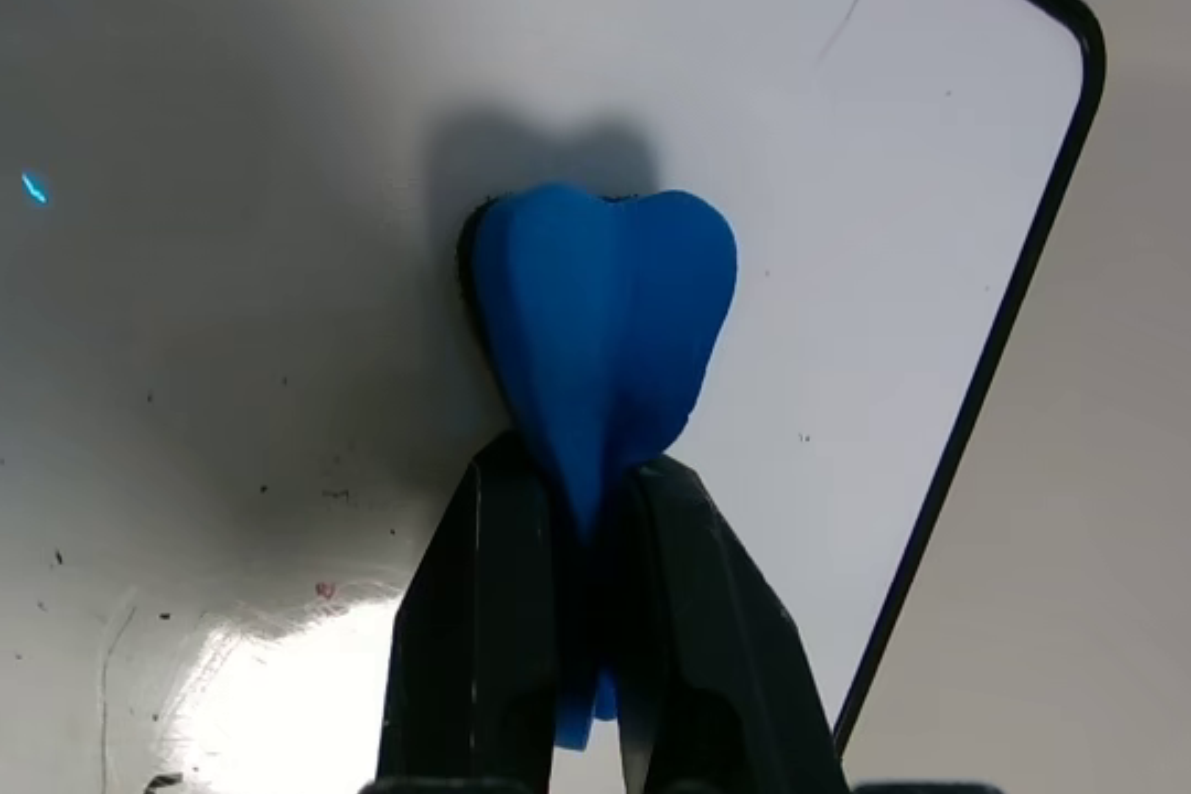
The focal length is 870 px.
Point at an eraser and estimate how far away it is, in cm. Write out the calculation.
Pixel: (598, 331)
Edge pixels: (504, 387), (733, 294)
Size in the image = √((733 − 504)² + (387 − 294)²) = 247 px
Physical size ≈ 3.3 cm
Depth = focal length × physical size ÷ size in the image = 870 × 3.3 ÷ 247 = 11.6 cm
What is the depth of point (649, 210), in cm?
11.1
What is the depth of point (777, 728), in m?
0.073
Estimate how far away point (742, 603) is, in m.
0.086
